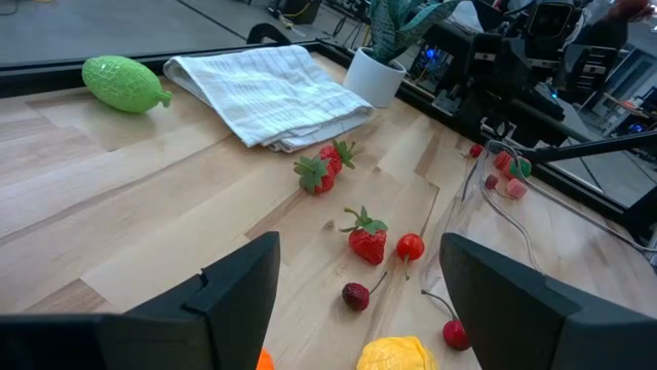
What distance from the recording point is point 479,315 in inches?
3.30

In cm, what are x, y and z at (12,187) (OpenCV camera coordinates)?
(-19.5, -0.2, 20.2)

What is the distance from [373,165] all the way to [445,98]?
0.422 metres

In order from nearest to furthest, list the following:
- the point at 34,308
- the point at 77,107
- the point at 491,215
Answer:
1. the point at 34,308
2. the point at 77,107
3. the point at 491,215

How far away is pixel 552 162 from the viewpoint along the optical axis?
0.722 meters

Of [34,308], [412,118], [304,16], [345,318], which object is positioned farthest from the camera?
[304,16]

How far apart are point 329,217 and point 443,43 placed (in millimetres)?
543

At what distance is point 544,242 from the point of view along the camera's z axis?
1.397 feet

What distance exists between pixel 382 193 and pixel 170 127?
0.214 m

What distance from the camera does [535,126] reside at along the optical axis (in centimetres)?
67.9

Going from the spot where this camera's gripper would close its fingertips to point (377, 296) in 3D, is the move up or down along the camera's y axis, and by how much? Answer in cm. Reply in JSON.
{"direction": "down", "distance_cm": 5.8}

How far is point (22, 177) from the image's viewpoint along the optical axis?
209 millimetres

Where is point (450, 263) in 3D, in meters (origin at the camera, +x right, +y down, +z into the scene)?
(0.036, 0.022, 0.101)

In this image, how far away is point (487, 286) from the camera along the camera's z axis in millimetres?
81

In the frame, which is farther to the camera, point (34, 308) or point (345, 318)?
point (345, 318)

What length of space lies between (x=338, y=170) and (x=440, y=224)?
0.124 m

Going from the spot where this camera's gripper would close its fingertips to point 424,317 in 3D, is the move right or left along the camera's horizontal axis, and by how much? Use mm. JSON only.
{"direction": "right", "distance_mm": 59}

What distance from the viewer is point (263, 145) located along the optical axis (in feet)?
1.106

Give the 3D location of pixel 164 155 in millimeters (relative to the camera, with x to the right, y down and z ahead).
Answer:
(-136, -29, 270)

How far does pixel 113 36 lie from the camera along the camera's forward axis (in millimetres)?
1810

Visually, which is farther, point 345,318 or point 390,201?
point 390,201

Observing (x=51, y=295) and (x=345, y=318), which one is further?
(x=345, y=318)

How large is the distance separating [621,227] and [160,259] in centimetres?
76.4

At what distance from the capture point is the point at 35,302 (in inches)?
6.36

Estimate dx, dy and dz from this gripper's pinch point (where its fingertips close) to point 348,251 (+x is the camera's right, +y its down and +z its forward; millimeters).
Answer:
(4, 29, 160)

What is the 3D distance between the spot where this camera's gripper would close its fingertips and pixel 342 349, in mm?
120

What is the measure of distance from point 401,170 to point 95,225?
0.312 metres
